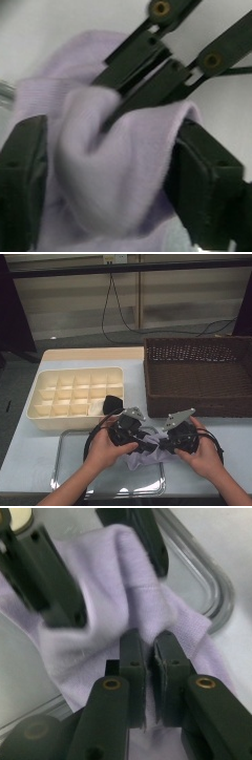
Looking at this photo, is the surface at (189, 76) or the lilac sock located at (115, 163) farther from where the picture was taken?
Answer:
The surface at (189, 76)
Please give distance of the surface at (45, 61) from the lilac sock located at (115, 163). [millimeters]
Answer:
About 89 millimetres
From the camera, how far is the surface at (249, 131) in millimeters?
Answer:
About 195 millimetres
How far away from the viewer does the surface at (80, 108) sit in millimeters?
Answer:
About 91 millimetres
The surface at (45, 61) is how far from the camera in millimeters?
Answer:
About 152 millimetres
